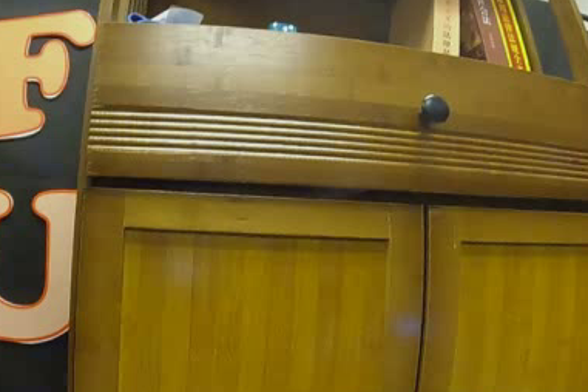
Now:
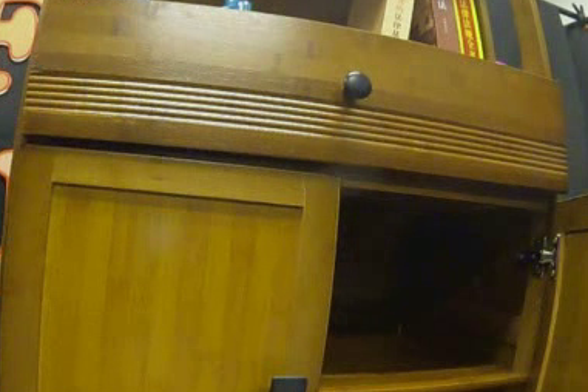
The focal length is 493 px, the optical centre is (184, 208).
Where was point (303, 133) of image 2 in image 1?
[383, 162]
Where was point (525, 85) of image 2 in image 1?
[584, 98]
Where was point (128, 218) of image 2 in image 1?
[210, 261]
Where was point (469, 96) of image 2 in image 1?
[535, 113]
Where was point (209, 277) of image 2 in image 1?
[298, 319]
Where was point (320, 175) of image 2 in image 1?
[401, 204]
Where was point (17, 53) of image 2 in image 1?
[49, 89]
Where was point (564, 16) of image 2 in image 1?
[586, 22]
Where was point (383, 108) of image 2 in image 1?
[457, 131]
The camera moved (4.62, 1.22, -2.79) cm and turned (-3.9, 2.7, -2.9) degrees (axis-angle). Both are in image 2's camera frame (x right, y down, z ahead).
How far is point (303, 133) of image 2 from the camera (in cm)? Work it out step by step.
Same point in image 1: (383, 162)
Lens distortion: too large to triangulate
Depth by eye ≈ 41.4 cm
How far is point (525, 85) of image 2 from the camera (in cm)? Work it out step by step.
Same point in image 1: (584, 98)
Lens distortion: too large to triangulate
Depth by eye ≈ 43.8 cm
